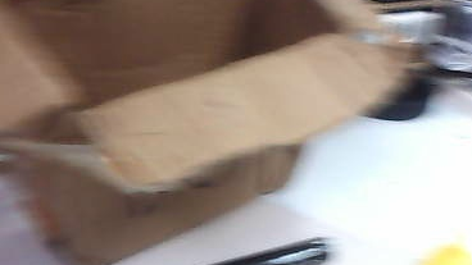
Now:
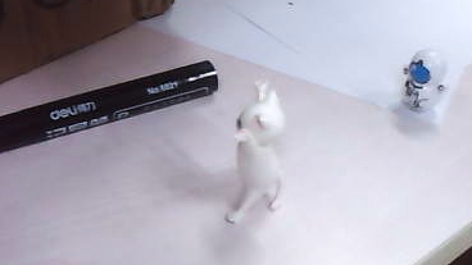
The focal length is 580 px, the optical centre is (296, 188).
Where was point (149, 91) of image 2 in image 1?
[272, 262]
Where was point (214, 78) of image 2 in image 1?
[325, 253]
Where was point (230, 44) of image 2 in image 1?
[338, 219]
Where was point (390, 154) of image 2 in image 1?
out of view
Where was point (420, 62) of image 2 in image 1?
out of view
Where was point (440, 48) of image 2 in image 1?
out of view
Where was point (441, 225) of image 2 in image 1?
out of view
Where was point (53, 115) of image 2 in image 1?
out of view
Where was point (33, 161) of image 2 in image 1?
out of view
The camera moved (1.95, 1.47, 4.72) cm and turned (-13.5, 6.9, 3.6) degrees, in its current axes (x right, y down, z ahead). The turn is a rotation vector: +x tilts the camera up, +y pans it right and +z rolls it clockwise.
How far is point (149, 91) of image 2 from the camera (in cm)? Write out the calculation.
Match in image 1: (272, 262)
Lens distortion: small
Without the rotation = (272, 262) rotated by (13.5, -6.9, -3.6) degrees = (202, 128)
Disparity in x = 202 - 149 = 53 px
Pixels from centre = 202 - 296 = -94 px
Depth = (focal length * move right - pixels from centre * move ahead) / disparity = (580 * 1.95 - (-94) * 4.72) / 53 = (1131 - (-443.68)) / 53 = 1574.68 / 53 = 29.7 cm
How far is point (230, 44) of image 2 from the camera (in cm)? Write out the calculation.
Match in image 1: (338, 219)
Lens distortion: small
Without the rotation = (338, 219) rotated by (13.5, -6.9, -3.6) degrees = (265, 81)
Disparity in y = 81 - 44 = 37 px
Pixels from centre = 81 - 188 = -107 px
Depth = (focal length * move down - pixels from centre * move ahead) / disparity = (580 * 1.47 - (-107) * 4.72) / 37 = (852.6 - (-505.04)) / 37 = 1357.64 / 37 = 36.7 cm
